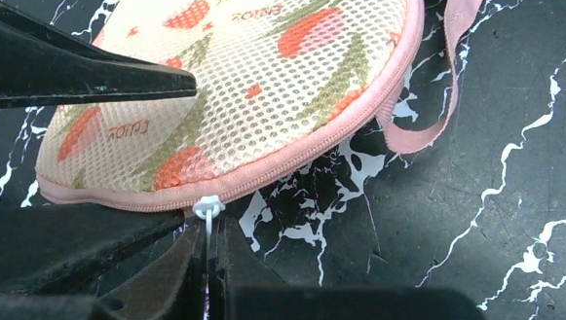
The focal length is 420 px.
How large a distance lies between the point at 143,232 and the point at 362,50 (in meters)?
0.09

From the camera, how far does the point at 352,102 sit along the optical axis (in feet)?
0.44

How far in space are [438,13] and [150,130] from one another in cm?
17.1

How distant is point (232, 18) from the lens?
0.18 meters

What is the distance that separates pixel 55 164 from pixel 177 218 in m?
0.06

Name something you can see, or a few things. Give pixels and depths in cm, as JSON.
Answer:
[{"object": "closed laundry bag", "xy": [259, 48], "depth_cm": 16.0}]

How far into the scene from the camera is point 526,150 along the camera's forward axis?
216 millimetres

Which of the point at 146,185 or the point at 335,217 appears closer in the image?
the point at 146,185

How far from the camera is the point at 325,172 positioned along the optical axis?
0.24 meters

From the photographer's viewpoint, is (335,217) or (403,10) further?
(335,217)

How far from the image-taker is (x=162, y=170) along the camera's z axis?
13.5cm

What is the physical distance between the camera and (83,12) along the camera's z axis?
0.32m

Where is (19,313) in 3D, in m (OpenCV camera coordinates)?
(-0.020, 0.012, 0.029)

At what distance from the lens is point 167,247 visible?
26.5 cm

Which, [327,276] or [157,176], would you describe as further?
[327,276]

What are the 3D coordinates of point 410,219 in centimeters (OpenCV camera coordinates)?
(6.5, 3.1, 22.6)

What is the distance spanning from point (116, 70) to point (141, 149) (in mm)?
47

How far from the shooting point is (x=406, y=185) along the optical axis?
229 millimetres
